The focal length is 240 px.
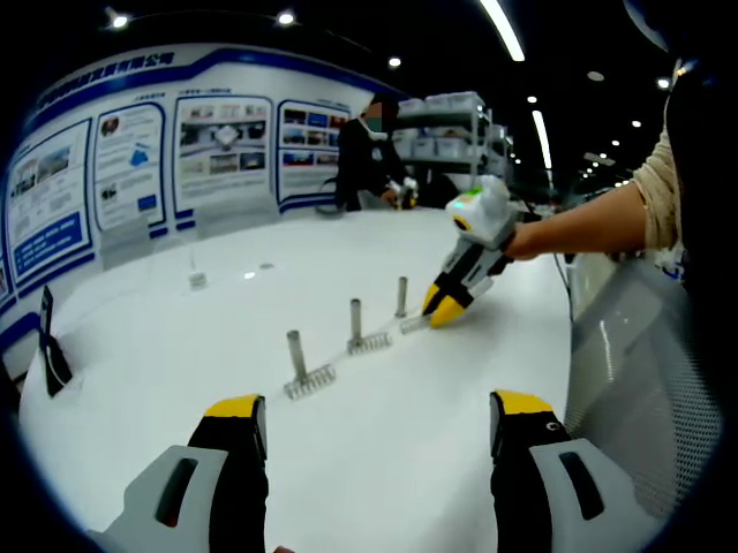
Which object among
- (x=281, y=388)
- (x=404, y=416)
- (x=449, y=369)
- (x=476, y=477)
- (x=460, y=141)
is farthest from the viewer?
(x=460, y=141)

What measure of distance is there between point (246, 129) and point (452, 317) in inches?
90.60

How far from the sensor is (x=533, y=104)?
275.6cm

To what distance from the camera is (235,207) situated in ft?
3.17

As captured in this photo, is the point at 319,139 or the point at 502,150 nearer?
the point at 319,139

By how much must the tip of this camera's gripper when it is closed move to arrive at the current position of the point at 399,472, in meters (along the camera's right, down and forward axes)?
(0.016, 0.081, 0.024)

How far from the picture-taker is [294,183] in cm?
222.1

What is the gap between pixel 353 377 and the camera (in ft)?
0.78

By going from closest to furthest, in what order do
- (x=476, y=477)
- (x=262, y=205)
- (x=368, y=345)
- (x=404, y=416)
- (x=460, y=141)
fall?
1. (x=476, y=477)
2. (x=404, y=416)
3. (x=368, y=345)
4. (x=262, y=205)
5. (x=460, y=141)

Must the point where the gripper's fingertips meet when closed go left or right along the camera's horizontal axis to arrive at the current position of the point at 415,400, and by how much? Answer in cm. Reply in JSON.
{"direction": "right", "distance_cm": 3.7}

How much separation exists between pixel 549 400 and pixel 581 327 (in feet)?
0.65

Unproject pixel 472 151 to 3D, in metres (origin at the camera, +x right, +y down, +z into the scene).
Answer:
(1.008, -1.340, 2.081)

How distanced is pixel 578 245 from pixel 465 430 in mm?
273

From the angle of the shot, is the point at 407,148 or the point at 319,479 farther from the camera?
the point at 407,148

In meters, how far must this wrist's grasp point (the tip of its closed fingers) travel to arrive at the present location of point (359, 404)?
0.10

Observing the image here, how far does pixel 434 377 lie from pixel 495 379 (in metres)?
0.07

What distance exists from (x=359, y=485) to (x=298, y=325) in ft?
0.75

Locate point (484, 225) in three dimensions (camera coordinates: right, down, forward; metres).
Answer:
(0.131, -0.068, 0.260)

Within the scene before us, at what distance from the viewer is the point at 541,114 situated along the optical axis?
9.035ft

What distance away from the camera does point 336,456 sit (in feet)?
0.50

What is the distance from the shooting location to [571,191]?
9.287 ft

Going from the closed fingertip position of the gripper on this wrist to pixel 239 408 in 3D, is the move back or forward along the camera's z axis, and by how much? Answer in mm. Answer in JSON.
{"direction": "back", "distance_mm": 33}

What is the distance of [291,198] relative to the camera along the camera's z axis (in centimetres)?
225.4

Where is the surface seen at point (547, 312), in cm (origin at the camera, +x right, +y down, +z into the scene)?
(31.2, 5.3, 35.6)

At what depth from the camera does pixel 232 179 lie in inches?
68.66

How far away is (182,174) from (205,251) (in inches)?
56.66

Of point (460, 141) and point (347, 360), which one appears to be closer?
point (347, 360)
